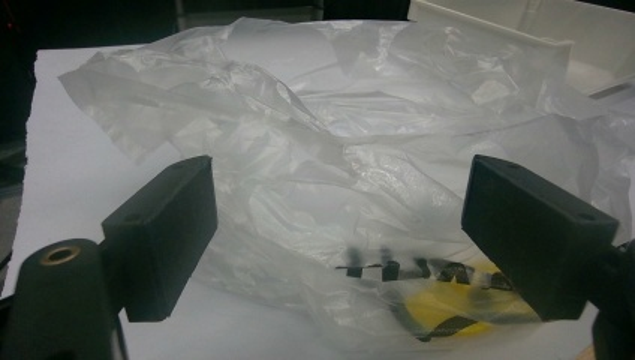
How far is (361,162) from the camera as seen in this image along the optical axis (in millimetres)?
90

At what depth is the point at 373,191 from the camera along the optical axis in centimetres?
9.2

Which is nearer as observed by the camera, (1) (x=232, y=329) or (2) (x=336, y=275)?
(2) (x=336, y=275)

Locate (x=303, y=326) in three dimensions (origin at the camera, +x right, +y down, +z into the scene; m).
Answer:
(-0.007, 0.067, 0.149)

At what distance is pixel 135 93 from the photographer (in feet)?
0.390

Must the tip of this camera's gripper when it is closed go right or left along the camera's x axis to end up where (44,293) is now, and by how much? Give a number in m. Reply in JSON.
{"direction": "left", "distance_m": 0.052}

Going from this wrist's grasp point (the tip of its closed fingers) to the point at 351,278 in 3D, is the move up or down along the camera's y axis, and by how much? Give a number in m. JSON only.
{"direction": "down", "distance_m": 0.029}

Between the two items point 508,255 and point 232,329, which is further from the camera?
point 232,329

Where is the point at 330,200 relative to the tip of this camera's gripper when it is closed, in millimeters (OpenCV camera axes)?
(-6, 4, -9)

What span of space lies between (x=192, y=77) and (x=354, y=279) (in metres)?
0.096

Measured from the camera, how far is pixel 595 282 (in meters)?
0.062

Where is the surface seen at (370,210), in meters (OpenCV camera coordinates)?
(0.016, 0.009, 0.097)

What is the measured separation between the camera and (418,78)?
0.294m

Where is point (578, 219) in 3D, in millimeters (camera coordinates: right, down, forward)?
(49, 7, 60)

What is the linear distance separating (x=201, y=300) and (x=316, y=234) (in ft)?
0.275

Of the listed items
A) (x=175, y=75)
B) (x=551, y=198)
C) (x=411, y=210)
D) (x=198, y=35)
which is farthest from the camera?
(x=198, y=35)

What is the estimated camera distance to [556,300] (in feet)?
0.214

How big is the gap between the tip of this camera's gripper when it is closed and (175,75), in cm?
8.0

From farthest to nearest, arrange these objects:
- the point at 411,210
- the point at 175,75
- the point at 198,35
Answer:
the point at 198,35
the point at 175,75
the point at 411,210

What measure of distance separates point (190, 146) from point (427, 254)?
10.3cm

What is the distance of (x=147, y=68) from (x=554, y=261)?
5.77 inches

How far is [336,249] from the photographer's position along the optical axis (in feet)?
0.330

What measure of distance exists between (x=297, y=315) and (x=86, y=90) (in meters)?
0.128

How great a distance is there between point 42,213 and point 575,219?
0.783ft

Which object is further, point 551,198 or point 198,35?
point 198,35

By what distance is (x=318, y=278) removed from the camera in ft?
0.346

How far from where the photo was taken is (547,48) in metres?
0.308
